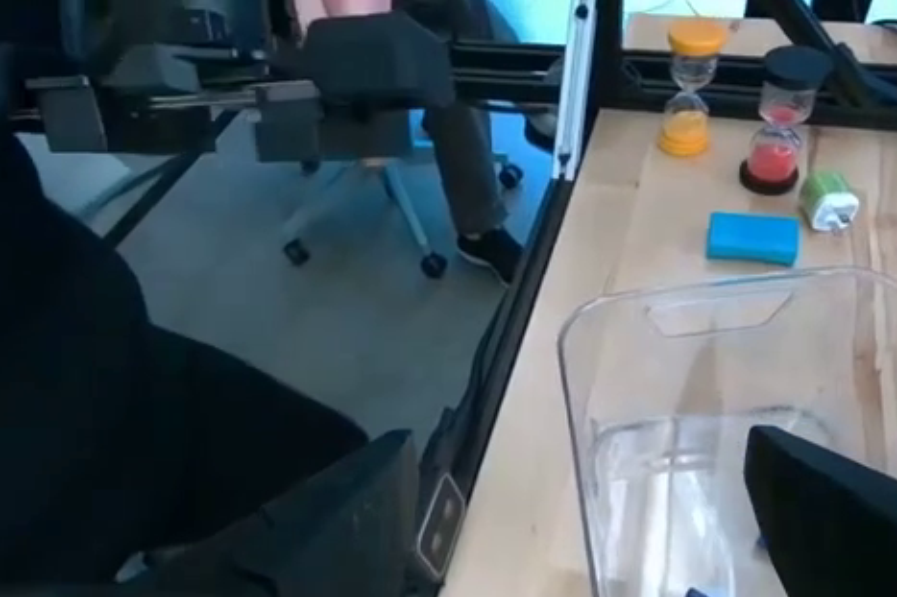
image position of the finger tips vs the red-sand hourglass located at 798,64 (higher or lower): lower
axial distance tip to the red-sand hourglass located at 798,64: 37.4 centimetres
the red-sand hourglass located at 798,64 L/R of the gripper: right
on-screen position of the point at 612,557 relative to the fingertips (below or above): below
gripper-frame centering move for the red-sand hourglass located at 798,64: right by 17.2 centimetres and up by 8.7 centimetres
